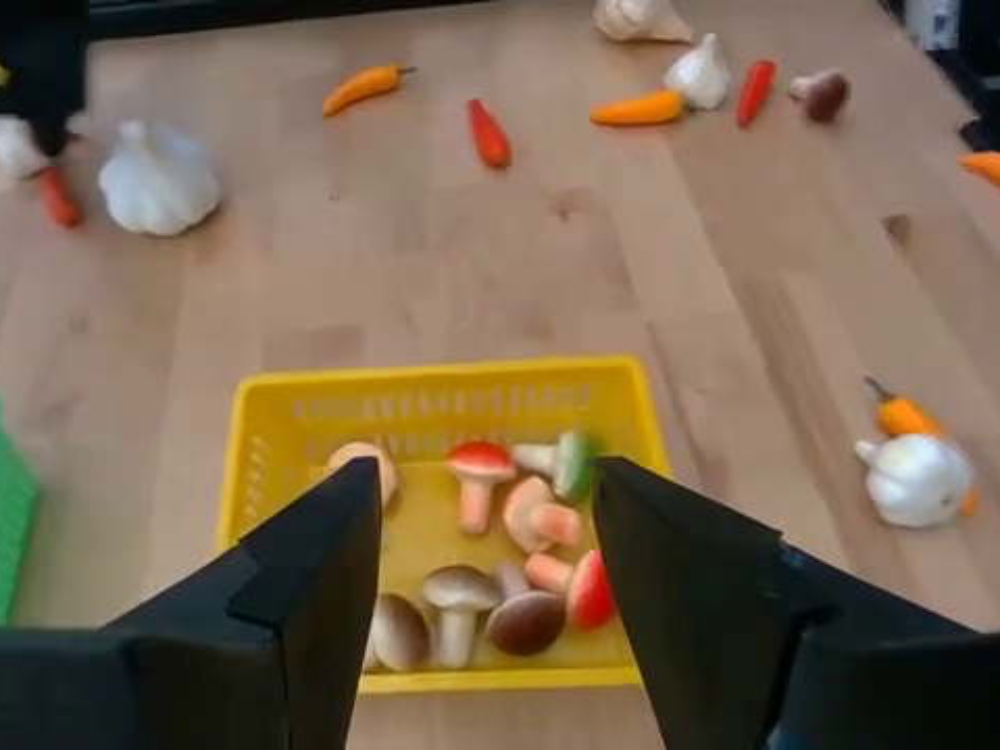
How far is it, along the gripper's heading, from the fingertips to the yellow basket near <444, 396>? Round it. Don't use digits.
fifteen centimetres

